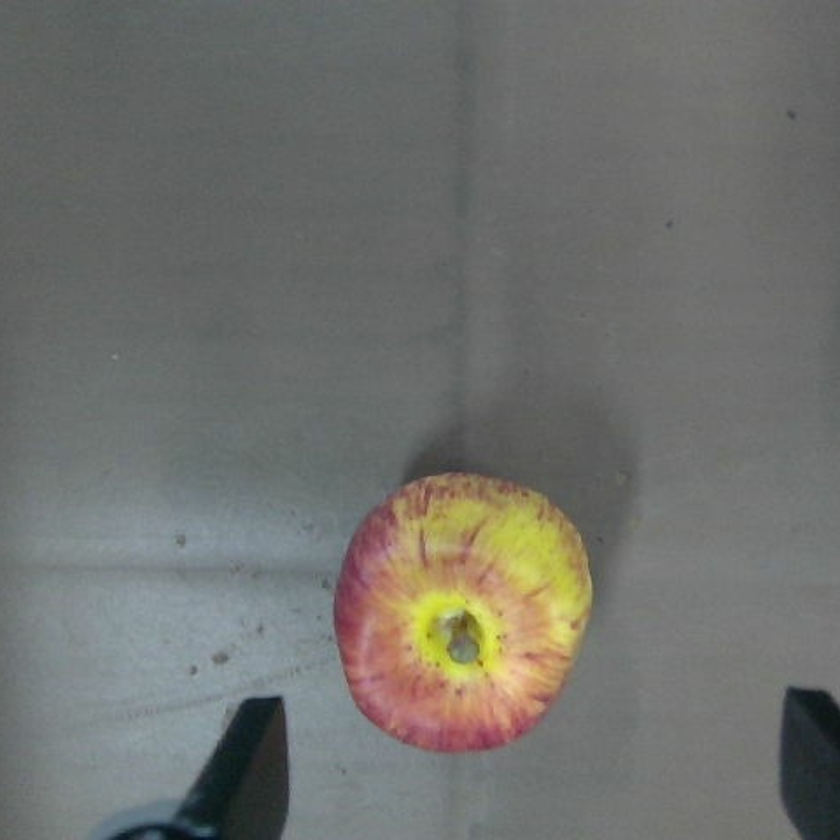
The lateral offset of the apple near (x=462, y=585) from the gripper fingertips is 1.4 cm to the left.
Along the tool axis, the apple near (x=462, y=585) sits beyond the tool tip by 3.3 cm.
